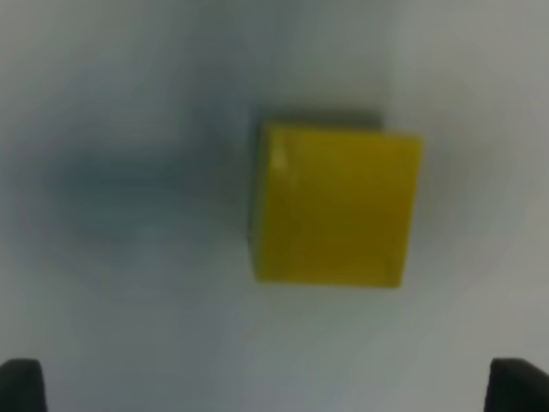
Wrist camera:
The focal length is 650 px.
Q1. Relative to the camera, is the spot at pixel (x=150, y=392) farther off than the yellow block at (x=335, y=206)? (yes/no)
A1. yes

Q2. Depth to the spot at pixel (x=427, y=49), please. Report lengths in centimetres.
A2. 20.9 centimetres

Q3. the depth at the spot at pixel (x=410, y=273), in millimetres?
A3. 223 millimetres

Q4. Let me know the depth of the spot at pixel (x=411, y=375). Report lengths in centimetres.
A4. 23.1 centimetres

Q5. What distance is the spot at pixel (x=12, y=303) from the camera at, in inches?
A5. 8.4 inches

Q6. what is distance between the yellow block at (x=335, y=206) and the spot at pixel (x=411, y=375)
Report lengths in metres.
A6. 0.090 metres

